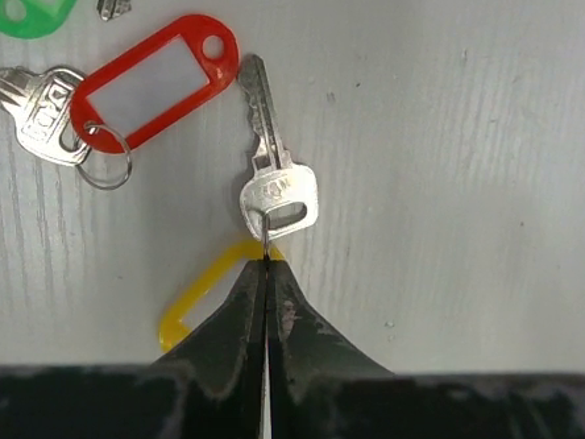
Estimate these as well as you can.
Find the real distance, not the image one, between the point at (472, 161) and the point at (0, 70). Report lengths in inches.
Answer: Roughly 5.5 in
How far do you reckon the point at (401, 117) is from the point at (157, 206) in inches?
Answer: Roughly 3.0 in
is the point at (401, 117) more distant from the lens than the point at (240, 330)
Return a boolean.
Answer: True
depth from camera for the point at (34, 173)
Report lengths in inches.
Answer: Roughly 5.3 in
Distance of the point at (0, 70) from the lens in inches?
Answer: Roughly 4.9 in
